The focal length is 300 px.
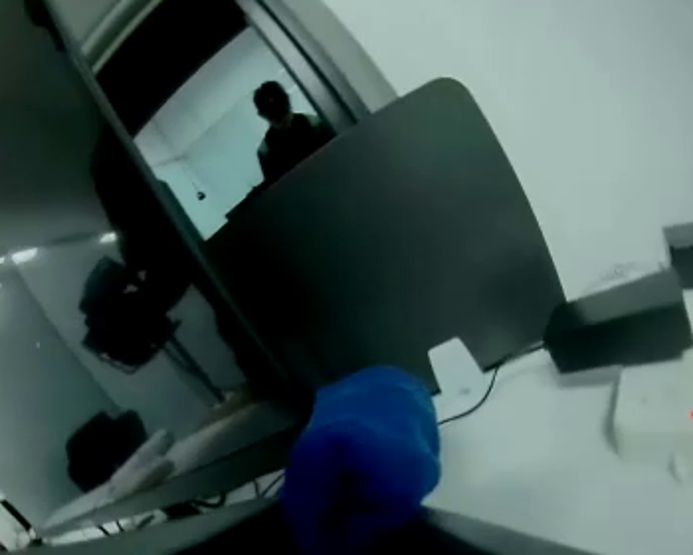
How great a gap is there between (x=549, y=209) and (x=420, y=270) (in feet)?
0.592

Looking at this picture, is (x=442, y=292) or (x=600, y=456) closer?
(x=600, y=456)

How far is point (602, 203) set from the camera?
29.0 cm

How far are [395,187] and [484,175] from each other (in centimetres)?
7.1

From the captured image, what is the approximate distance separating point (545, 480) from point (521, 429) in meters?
0.051

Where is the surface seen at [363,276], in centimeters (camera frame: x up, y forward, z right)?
(0.1, 26.1, 1.4)

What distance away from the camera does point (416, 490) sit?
7.3 cm

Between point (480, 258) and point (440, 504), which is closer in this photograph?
point (440, 504)

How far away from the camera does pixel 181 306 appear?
0.119 m

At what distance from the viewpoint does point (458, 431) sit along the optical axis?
221 mm

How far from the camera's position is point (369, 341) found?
27.1 cm

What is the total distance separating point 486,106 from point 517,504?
1.165ft

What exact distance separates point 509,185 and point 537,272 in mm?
76

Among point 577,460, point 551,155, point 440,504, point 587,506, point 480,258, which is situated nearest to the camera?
point 587,506

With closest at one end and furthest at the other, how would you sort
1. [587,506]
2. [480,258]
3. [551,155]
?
[587,506] < [480,258] < [551,155]

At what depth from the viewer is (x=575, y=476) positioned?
0.407 ft

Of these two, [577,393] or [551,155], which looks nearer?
[577,393]

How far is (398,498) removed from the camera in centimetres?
7.2

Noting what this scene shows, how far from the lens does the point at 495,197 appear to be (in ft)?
0.762

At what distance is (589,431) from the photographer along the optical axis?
14.5 centimetres

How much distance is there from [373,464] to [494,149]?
9.63 inches

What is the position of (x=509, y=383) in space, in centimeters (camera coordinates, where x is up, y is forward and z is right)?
(-8.9, 23.6, 14.8)

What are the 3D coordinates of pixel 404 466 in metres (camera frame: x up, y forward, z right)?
(-0.055, 0.076, 0.018)
